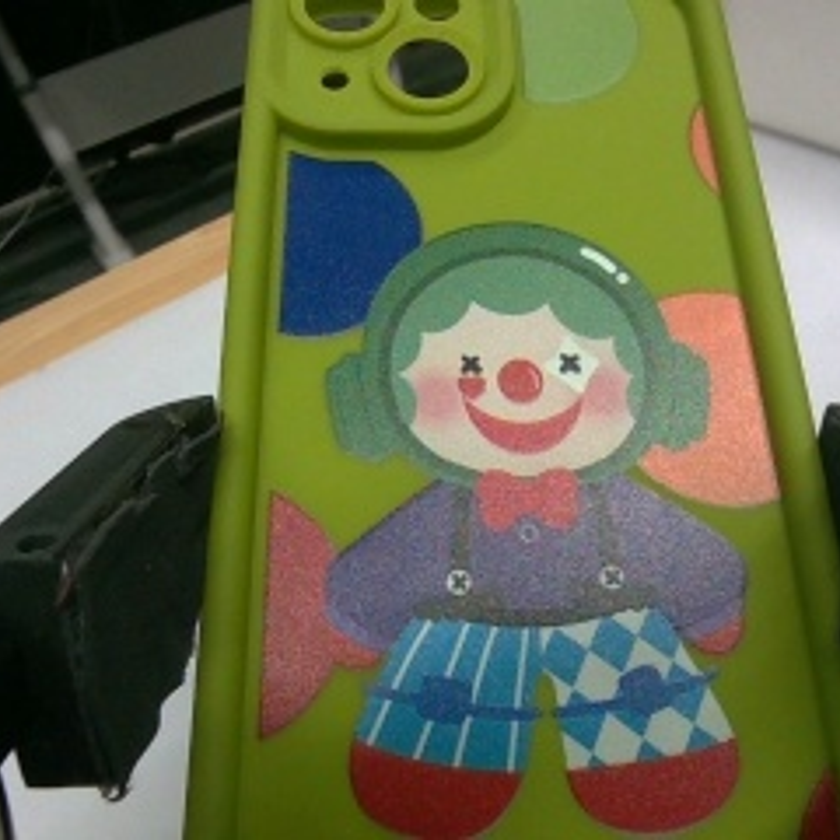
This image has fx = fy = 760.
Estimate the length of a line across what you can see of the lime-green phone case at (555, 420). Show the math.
True size: about 6.7 cm
Edge pixels: (225, 420), (810, 420)
Size in pixels = 810 - 225 = 585 px
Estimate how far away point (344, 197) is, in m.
0.098
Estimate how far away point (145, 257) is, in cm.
46.2
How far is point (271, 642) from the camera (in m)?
0.079
